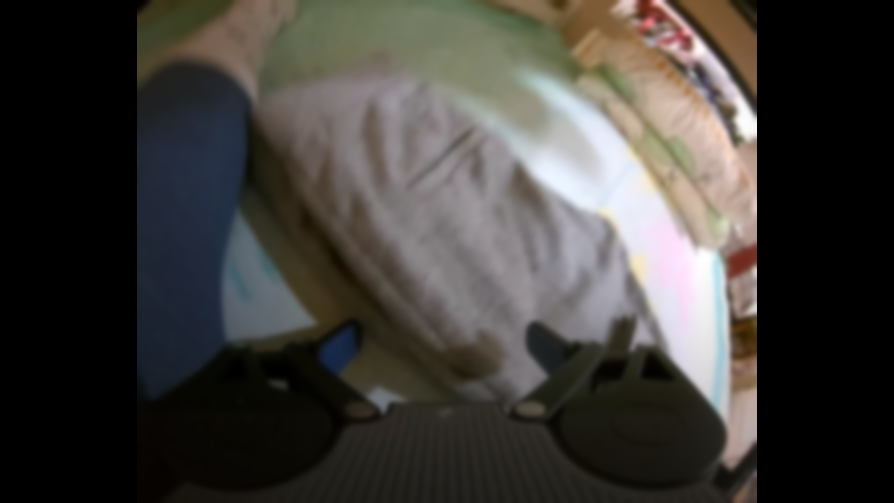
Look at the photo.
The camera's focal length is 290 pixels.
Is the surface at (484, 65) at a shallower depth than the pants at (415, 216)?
No.
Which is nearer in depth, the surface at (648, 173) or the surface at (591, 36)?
The surface at (648, 173).
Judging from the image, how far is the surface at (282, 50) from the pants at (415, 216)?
26.1 centimeters.
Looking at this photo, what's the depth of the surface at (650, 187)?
56.5 centimeters.
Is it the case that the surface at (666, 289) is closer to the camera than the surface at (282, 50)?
No.
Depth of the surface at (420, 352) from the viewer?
15.8 centimeters.
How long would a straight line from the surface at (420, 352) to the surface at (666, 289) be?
46.0 centimeters.
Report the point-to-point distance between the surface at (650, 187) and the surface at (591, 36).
72.3 centimeters.
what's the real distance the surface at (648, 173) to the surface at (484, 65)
54.4 centimeters.
